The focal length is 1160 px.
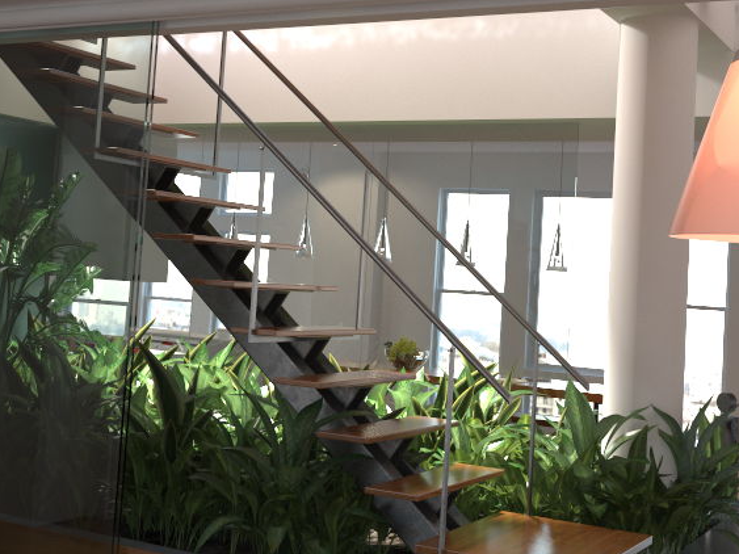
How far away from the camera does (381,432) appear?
418cm

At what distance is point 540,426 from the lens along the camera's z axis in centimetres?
605

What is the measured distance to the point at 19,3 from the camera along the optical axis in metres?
4.32

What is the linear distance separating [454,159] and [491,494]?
2.13 metres

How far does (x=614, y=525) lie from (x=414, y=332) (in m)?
2.16

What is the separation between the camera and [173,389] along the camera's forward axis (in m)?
4.77

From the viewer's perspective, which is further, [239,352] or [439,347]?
[239,352]

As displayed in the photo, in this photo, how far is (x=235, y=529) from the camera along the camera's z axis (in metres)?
4.29

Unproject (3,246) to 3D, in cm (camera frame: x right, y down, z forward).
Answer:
(-143, -12, 452)

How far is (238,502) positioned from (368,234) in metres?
2.60

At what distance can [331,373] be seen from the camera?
4.54 metres

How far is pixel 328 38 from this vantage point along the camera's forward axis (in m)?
6.56

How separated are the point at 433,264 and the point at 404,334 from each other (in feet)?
1.37

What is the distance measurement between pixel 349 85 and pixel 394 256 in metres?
0.99

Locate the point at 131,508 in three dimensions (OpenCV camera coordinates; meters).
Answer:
(-0.95, 0.92, 4.74)

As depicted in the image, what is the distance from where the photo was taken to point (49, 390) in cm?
437

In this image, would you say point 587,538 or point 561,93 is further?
point 561,93

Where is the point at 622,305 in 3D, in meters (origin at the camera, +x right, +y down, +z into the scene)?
(1.05, 0.11, 4.89)

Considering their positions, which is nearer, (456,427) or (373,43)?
(456,427)

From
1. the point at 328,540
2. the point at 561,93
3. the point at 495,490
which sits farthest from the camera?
the point at 561,93

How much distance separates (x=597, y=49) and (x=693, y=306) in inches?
197

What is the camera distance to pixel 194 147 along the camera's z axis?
23.5 ft

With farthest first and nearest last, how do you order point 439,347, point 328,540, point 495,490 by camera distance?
point 439,347, point 495,490, point 328,540
